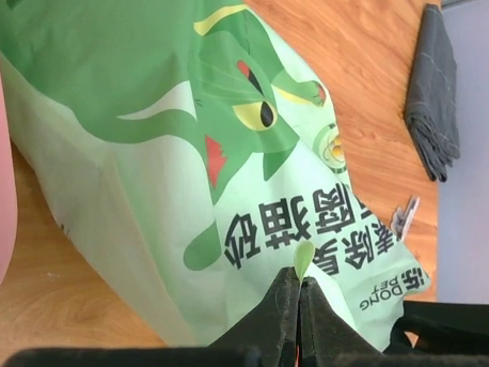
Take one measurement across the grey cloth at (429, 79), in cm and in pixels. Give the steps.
Real size ≈ 29.5 cm
Opposite edges: (427, 6), (434, 180)
Size in the image = √((434 − 427)² + (180 − 6)²) = 174 px
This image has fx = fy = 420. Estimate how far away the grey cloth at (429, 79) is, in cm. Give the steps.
Distance = focal length × real size / size in the image = 420 × 29.5 / 174 = 71.2 cm
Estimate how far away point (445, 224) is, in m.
0.810
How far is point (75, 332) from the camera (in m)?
0.249
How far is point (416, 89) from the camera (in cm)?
64.3
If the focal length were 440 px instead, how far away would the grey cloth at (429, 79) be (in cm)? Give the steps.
Distance = focal length × real size / size in the image = 440 × 29.5 / 174 = 74.6 cm
